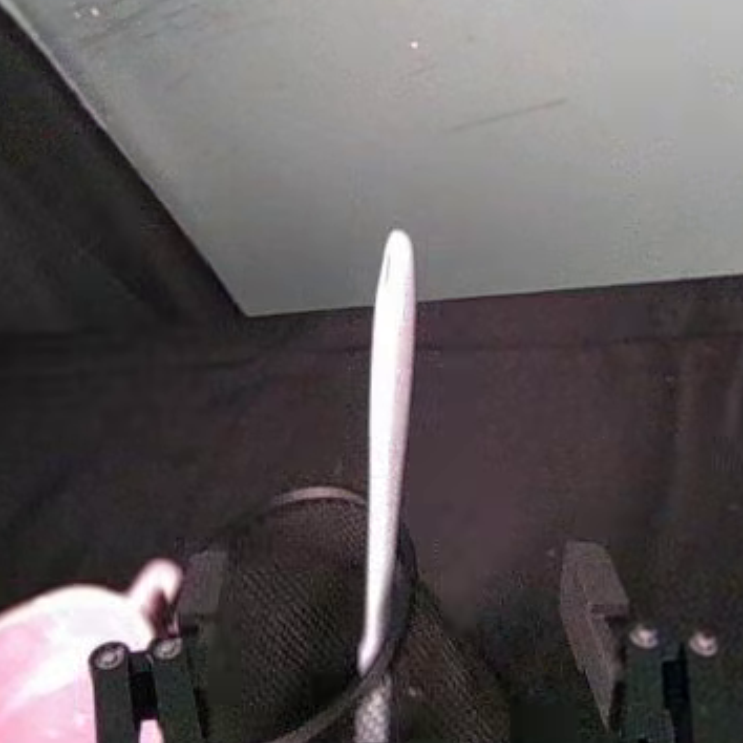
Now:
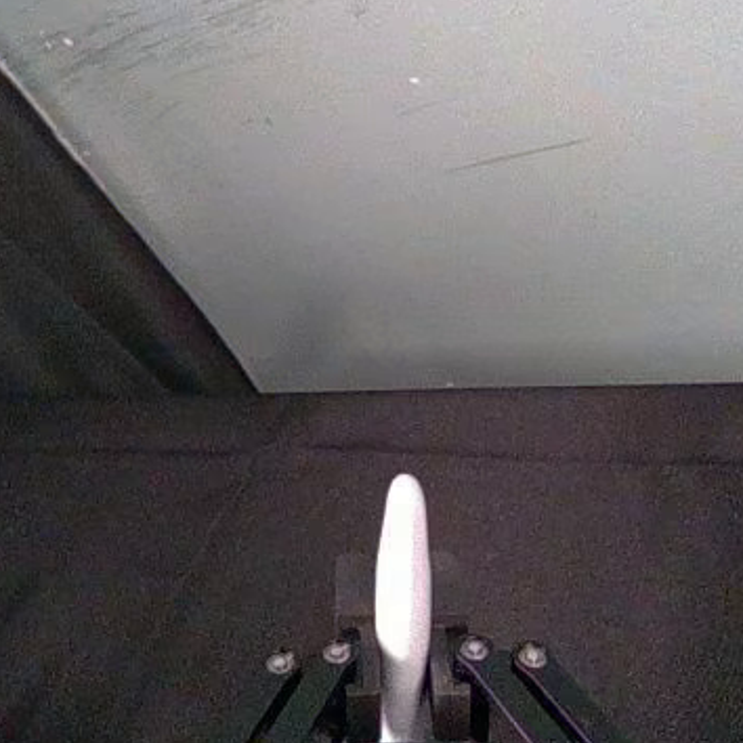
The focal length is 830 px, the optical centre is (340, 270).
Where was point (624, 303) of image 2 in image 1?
[608, 257]
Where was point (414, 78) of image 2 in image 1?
[413, 43]
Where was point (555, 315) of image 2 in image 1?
[545, 271]
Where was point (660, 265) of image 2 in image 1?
[640, 220]
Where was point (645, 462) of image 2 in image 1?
[599, 342]
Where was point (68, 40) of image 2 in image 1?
[95, 11]
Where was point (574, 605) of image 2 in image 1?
[533, 454]
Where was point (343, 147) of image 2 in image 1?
[348, 110]
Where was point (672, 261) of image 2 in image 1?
[652, 216]
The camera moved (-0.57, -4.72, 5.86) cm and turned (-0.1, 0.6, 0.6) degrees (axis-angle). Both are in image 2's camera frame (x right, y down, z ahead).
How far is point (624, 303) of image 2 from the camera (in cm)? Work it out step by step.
In image 1: (608, 257)
Lens distortion: small
Without the rotation = (608, 257) rotated by (0.1, -0.6, -0.6) degrees = (598, 253)
Disparity in y = 253 − 303 = -50 px
Pixels from centre = 253 − 270 = -17 px
Depth = (focal length × move down − pixels from centre × move ahead) ÷ disparity = (830 × (-4.72) − (-17) × 5.86) ÷ (-50) = (-3917.6 − (-99.62)) ÷ (-50) = -3817.98 ÷ (-50) = 76.4 cm
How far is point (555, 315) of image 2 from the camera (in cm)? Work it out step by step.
In image 1: (545, 271)
Lens distortion: small
Without the rotation = (545, 271) rotated by (0.1, -0.6, -0.6) degrees = (536, 267)
Disparity in y = 267 − 315 = -48 px
Pixels from centre = 267 − 270 = -3 px
Depth = (focal length × move down − pixels from centre × move ahead) ÷ disparity = (830 × (-4.72) − (-3) × 5.86) ÷ (-48) = (-3917.6 − (-17.58)) ÷ (-48) = -3900.02 ÷ (-48) = 81.3 cm
